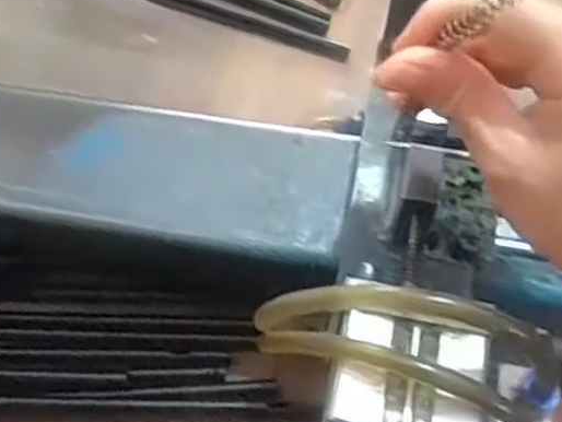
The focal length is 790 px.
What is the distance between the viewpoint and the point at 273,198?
40.3 centimetres

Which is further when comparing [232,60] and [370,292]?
[232,60]

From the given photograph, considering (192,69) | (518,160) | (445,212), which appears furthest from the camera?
(192,69)

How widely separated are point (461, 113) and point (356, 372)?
0.317ft

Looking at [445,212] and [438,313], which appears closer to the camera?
[438,313]

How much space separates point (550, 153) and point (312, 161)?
16.8cm

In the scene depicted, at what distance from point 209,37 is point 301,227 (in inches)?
8.23

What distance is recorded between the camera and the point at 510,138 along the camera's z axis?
26.5 cm

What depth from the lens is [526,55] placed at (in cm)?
25.5

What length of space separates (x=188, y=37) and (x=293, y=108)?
0.290 ft

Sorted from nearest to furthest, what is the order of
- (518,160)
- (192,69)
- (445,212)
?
1. (518,160)
2. (445,212)
3. (192,69)

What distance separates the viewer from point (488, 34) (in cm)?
26.0

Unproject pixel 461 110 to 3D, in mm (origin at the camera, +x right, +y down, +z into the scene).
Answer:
(63, -35, 272)

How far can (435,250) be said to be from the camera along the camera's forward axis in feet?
1.245

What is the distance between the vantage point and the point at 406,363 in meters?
0.279

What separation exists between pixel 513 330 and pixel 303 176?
0.517 feet

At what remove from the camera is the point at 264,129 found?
0.419m

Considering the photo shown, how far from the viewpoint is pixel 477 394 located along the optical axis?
0.906 ft

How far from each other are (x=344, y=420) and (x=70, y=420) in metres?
0.212

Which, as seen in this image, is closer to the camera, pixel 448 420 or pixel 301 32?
pixel 448 420

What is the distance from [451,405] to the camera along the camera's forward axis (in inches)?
10.70

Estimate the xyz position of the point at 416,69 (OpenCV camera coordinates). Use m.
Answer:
(0.046, -0.049, 0.269)

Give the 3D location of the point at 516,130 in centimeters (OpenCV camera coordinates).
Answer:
(8.0, -2.8, 26.9)
